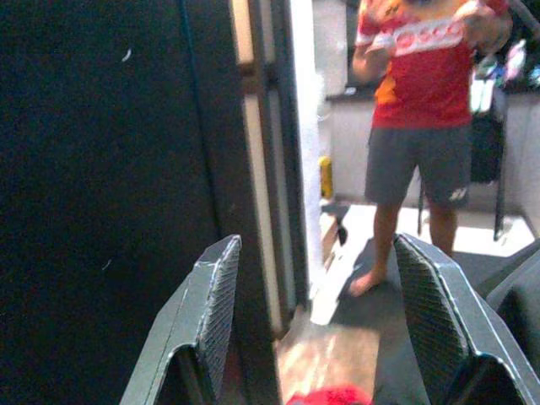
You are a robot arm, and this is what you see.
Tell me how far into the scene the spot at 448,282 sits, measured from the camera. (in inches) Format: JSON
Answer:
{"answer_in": 3.1}
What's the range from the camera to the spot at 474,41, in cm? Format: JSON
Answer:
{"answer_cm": 95.2}
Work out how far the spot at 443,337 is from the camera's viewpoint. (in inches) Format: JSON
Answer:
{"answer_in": 3.0}
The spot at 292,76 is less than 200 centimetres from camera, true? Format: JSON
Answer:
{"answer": true}
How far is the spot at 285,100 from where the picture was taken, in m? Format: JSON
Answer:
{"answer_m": 1.081}
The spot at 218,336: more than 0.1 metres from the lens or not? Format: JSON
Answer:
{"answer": false}
